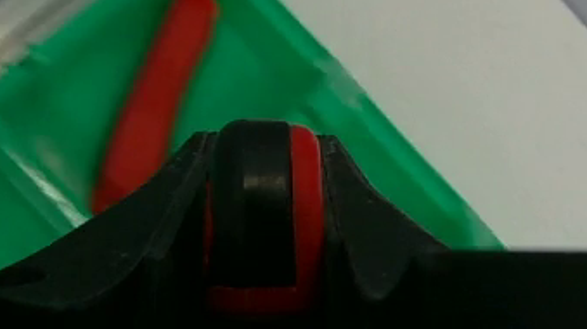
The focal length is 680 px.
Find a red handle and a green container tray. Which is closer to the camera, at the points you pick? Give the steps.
Red handle: at (137, 144), depth: about 37.2 cm
Green container tray: at (6, 170), depth: about 30.5 cm
Comparison: 30.5 < 37.2
Closer: green container tray
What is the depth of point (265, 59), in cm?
42.6
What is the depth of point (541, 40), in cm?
50.0
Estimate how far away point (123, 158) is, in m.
0.370
